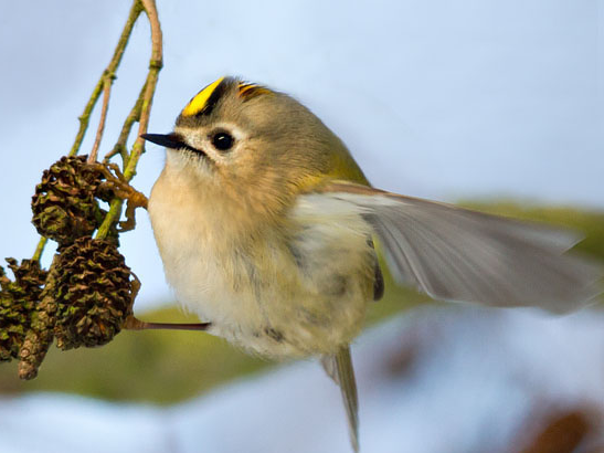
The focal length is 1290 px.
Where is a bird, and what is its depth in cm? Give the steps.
Location: (324, 235)
Edges: (151, 189), (582, 305)
Apparent size = √((582 - 151)² + (305 - 189)²) = 446 px
Physical size ≈ 8.7 cm
Depth = focal length × physical size / apparent size = 1290 × 8.7 / 446 = 25.2 cm
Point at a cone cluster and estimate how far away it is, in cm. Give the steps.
Location: (69, 280)
Edges: (22, 377), (102, 165)
Apparent size = √((102 - 22)² + (377 - 165)²) = 227 px
Physical size ≈ 3.9 cm
Depth = focal length × physical size / apparent size = 1290 × 3.9 / 227 = 22.2 cm
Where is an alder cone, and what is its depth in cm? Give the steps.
Location: (91, 293)
Edges: (84, 346), (98, 240)
Apparent size = √((98 - 84)² + (346 - 240)²) = 107 px
Physical size ≈ 1.8 cm
Depth = focal length × physical size / apparent size = 1290 × 1.8 / 107 = 21.7 cm
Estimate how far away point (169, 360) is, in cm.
31.4
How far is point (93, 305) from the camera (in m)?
0.221
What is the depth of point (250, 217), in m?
0.248
